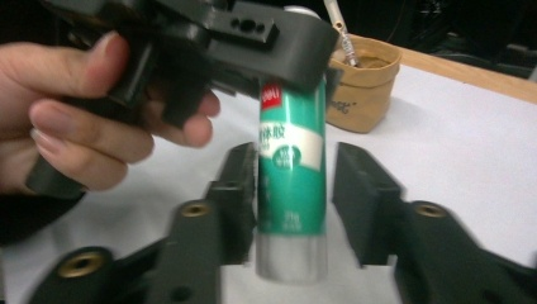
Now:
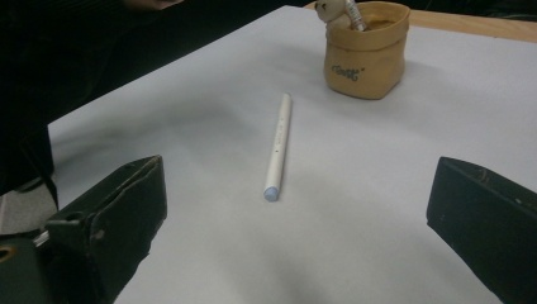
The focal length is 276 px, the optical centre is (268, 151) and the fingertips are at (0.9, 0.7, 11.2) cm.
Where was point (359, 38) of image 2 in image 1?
[354, 74]
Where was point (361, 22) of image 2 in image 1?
[354, 56]
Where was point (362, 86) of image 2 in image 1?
[352, 119]
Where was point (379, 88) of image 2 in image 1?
[366, 122]
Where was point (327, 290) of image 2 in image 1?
out of view
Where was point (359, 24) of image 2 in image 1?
[351, 58]
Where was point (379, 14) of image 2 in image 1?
[370, 51]
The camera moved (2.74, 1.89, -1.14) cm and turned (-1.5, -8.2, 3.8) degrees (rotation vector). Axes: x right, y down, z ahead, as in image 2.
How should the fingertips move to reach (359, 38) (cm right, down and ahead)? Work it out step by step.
Match in image 1: (354, 74)
Lens distortion: small
Corrected for the turn = (354, 74) rotated by (1.5, 8.2, -3.8) degrees = (395, 54)
Disparity in x = 395 − 359 = 36 px
Pixels from centre = 395 − 268 = 127 px
Depth = (focal length × move right − pixels from centre × move ahead) ÷ disparity = (276 × 2.74 − 127 × (-1.14)) ÷ 36 = (756.24 − (-144.78)) ÷ 36 = 901.02 ÷ 36 = 25.0 cm
Right of the camera = (x − centre x) × depth ÷ focal length = (359 − 268) × 25.0 ÷ 276 = 8.2 cm
Down from the camera = (y − centre y) × depth ÷ focal length = (38 − 151) × 25.0 ÷ 276 = -10.2 cm
Offset = (right, down, depth) − fingertips = (8.2, -10.2, 25.0) − (0.9, 0.7, 11.2) = (7.3, -10.9, 13.8) cm
Would the fingertips close on that exact spot? no
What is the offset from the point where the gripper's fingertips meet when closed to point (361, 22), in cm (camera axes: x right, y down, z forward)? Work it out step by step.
Match in image 1: (354, 56)
Lens distortion: small
Corrected for the turn = (354, 56) rotated by (1.5, 8.2, -3.8) degrees = (393, 35)
Disparity in x = 393 − 361 = 32 px
Pixels from centre = 393 − 268 = 125 px
Depth = (focal length × move right − pixels from centre × move ahead) ÷ disparity = (276 × 2.74 − 125 × (-1.14)) ÷ 32 = (756.24 − (-142.5)) ÷ 32 = 898.74 ÷ 32 = 28.1 cm
Right of the camera ≈ 9.6 cm
Down from the camera ≈ -13.3 cm
Offset = (right, down, depth) − fingertips = (9.6, -13.3, 28.1) − (0.9, 0.7, 11.2) = (8.7, -14.0, 16.9) cm
Would the fingertips close on that exact spot? no
